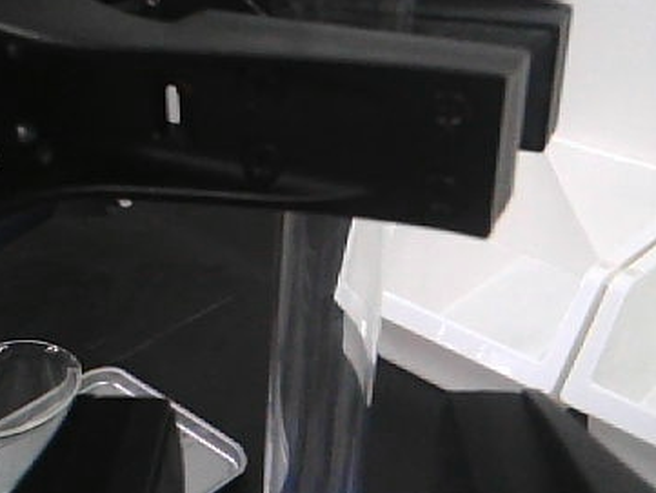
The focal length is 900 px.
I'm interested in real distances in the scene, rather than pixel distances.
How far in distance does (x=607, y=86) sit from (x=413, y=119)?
2.023ft

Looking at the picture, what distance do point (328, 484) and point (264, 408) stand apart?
0.48m

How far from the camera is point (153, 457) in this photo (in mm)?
97

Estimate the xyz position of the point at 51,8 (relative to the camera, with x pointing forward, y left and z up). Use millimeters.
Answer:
(132, 41, 35)

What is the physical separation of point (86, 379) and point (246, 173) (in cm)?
54.3

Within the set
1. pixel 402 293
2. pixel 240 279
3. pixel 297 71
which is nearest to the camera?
pixel 297 71

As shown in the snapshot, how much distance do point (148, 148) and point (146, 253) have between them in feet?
2.27

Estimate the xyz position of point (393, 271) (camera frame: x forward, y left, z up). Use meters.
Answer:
(0.613, -0.044, -0.017)

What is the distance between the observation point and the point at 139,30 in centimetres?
12.6

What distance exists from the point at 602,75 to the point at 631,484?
64.5cm

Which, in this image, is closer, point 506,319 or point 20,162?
point 20,162

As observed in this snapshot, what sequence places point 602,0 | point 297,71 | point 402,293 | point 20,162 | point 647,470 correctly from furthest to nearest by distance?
point 602,0
point 402,293
point 647,470
point 20,162
point 297,71

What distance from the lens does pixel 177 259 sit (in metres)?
0.80

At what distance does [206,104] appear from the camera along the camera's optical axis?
12.3 cm

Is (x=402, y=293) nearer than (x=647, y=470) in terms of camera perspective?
No

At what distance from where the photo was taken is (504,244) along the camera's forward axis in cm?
70.4

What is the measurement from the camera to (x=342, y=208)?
124mm

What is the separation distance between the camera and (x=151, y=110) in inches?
5.00

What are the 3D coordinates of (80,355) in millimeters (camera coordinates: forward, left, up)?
(666, 183, -81)

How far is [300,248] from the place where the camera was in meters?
0.13

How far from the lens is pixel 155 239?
83.3 centimetres

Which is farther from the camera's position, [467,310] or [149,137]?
[467,310]
